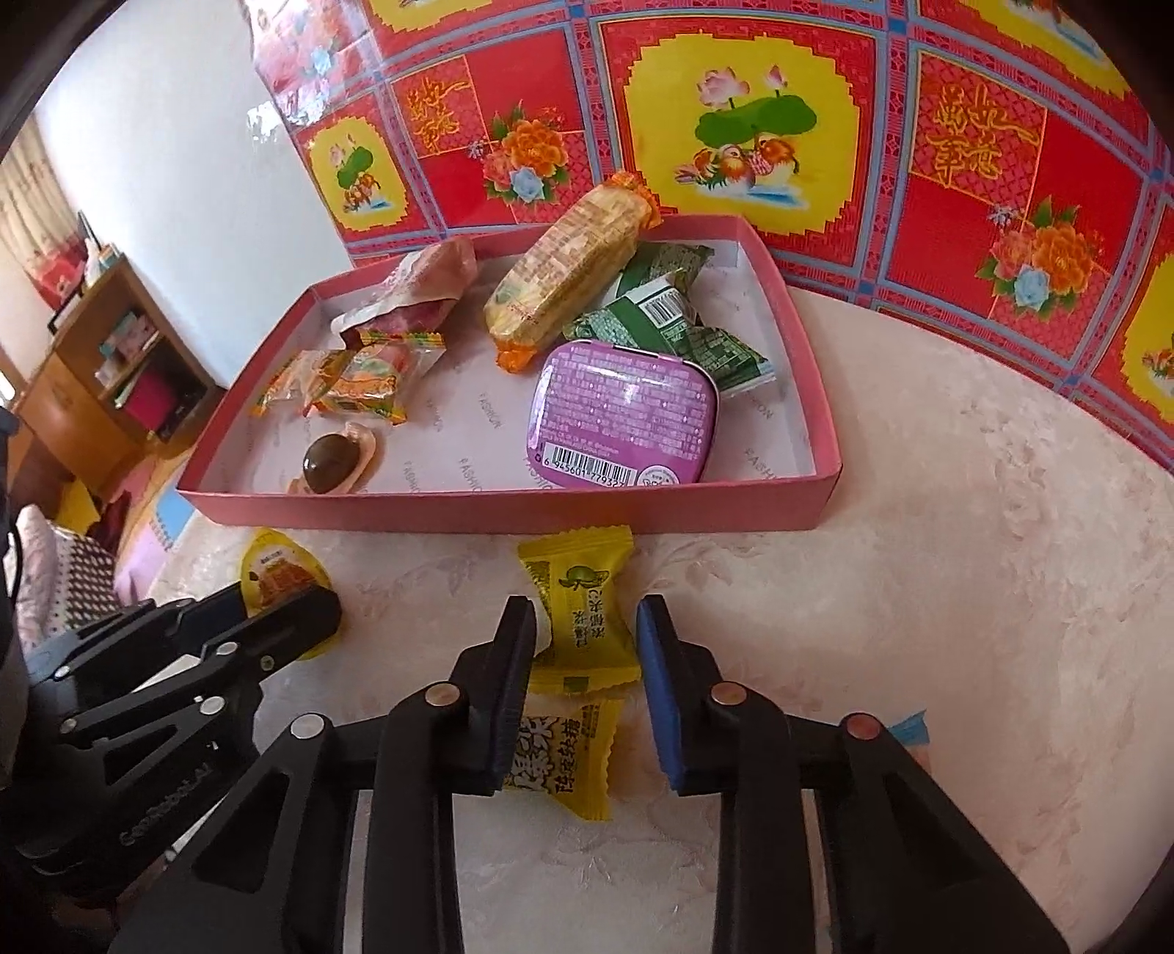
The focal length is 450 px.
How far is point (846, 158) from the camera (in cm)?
13.8
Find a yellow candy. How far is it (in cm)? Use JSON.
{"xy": [572, 568], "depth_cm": 12.3}
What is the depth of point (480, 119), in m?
0.20
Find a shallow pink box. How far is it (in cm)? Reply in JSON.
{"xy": [454, 468], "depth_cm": 16.9}
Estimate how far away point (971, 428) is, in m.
0.14
